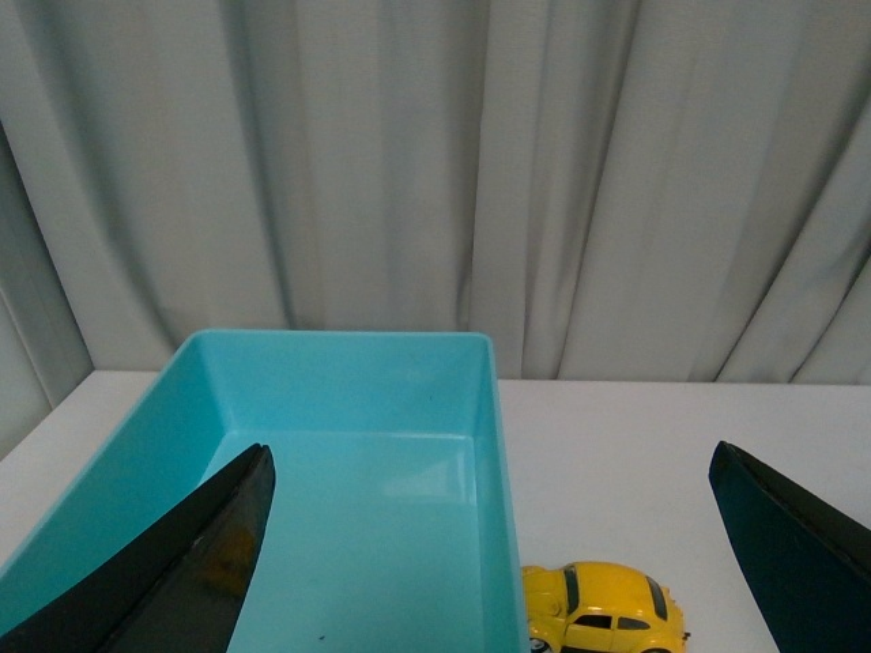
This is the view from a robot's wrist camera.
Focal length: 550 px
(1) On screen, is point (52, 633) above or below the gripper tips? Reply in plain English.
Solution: In the photo, point (52, 633) is below the gripper tips.
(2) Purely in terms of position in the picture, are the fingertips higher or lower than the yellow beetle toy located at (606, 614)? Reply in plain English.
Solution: The fingertips are higher in the picture.
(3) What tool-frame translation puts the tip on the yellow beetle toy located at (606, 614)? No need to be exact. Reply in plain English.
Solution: Travel 0.09 m right, 0.21 m down and 0.10 m forward.
